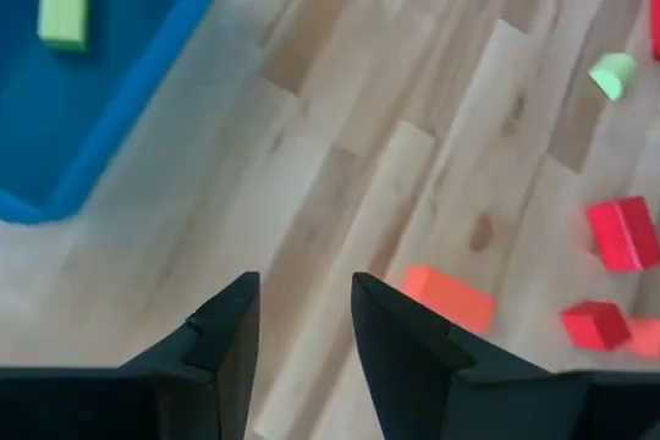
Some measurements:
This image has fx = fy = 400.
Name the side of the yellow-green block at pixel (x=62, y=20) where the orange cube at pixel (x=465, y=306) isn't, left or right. Left.
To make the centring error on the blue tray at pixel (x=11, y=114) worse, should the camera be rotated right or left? Right.
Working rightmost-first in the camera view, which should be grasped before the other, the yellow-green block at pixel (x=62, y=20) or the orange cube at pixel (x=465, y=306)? The orange cube.
